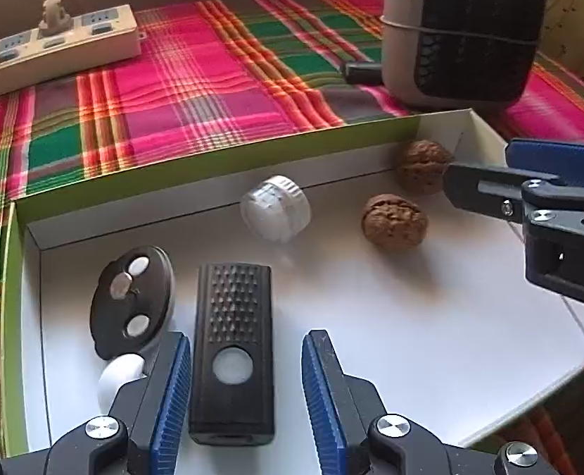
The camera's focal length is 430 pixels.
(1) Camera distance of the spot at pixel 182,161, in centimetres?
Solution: 17.7
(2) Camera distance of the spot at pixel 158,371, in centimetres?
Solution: 9.6
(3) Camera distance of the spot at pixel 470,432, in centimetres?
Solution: 14.3
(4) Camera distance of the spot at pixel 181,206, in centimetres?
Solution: 19.4
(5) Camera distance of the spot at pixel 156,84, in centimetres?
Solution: 28.2
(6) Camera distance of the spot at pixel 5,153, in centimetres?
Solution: 23.0
